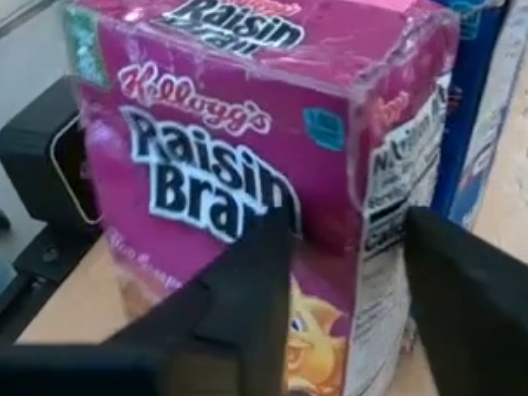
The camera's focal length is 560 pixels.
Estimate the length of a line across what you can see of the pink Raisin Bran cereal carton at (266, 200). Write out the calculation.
Actual size: about 6.2 cm
Edges: (90, 166), (399, 227)
Size in the image = sqrt((399 - 90)^2 + (227 - 166)^2) = 315 px
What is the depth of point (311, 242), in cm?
9.4
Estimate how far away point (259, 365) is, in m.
0.068
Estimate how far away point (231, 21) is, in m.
0.089
